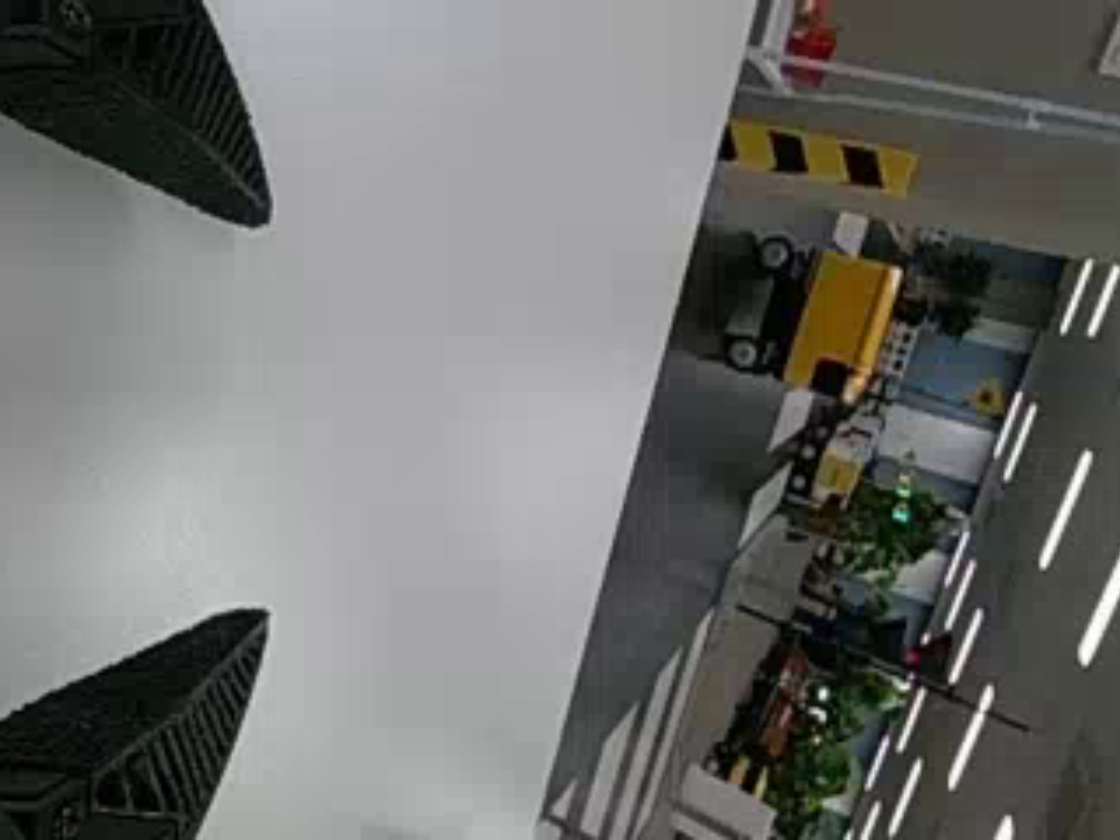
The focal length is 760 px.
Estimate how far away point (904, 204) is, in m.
2.140
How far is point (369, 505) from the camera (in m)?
0.289
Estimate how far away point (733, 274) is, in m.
3.769
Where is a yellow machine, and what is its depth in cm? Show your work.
Position in the image: (855, 285)
Edges: (823, 389), (864, 259)
Apparent size = √((864 - 823)² + (389 - 259)²) = 136 px
Physical size ≈ 67.8 cm
Distance from the camera = focal length × physical size / apparent size = 760 × 67.8 / 136 = 378.9 cm
